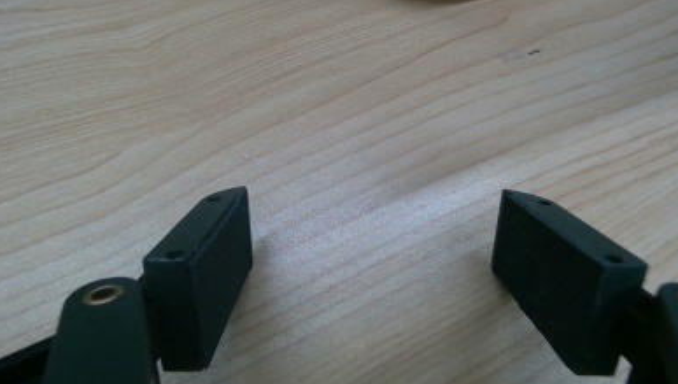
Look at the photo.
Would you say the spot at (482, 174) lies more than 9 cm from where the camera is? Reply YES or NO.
YES

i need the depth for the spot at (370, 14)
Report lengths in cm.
15.9 cm

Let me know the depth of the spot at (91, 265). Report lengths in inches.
4.2 in

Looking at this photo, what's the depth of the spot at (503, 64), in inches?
5.8 in

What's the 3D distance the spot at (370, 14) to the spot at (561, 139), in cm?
8.9 cm

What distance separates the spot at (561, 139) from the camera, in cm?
13.0 cm

